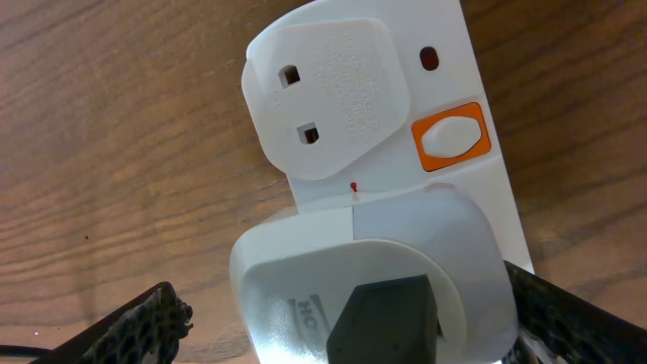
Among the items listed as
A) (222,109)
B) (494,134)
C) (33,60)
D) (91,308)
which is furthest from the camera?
(91,308)

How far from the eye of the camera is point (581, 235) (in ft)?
0.37

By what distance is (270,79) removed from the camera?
0.10 metres

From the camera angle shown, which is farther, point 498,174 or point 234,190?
point 234,190

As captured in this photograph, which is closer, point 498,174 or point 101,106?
point 498,174

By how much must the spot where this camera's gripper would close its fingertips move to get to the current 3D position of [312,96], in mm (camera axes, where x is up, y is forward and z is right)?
(60, 5, -2)

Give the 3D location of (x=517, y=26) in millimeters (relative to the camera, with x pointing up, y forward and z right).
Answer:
(50, 106, 64)

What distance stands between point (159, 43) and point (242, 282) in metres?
0.12

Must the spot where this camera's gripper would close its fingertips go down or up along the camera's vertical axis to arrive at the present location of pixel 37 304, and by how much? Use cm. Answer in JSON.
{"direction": "down", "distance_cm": 3.9}

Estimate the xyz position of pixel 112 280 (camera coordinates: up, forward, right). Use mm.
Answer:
(-54, 174, -111)

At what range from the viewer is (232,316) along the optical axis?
0.16 metres

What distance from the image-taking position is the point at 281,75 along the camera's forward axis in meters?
0.10

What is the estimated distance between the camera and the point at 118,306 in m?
0.18

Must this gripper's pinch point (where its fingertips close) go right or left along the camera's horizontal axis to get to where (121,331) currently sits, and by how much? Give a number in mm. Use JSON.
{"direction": "left", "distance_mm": 41}

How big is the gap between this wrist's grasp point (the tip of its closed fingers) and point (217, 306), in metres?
0.09

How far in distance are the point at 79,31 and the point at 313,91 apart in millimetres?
130

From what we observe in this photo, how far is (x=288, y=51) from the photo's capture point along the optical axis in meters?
0.10

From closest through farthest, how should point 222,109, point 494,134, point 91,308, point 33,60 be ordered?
point 494,134, point 222,109, point 33,60, point 91,308

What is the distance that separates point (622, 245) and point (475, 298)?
0.08 m

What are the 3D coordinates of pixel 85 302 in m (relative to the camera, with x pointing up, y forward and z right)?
(-0.069, 0.182, -0.132)

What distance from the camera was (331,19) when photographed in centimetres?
9.5

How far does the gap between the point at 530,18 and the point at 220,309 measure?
172mm

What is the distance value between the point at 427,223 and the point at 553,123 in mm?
71

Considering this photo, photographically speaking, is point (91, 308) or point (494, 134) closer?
point (494, 134)

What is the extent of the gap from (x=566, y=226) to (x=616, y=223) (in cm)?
1.4

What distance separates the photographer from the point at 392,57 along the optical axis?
92 millimetres

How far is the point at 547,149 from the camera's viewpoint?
0.11 meters
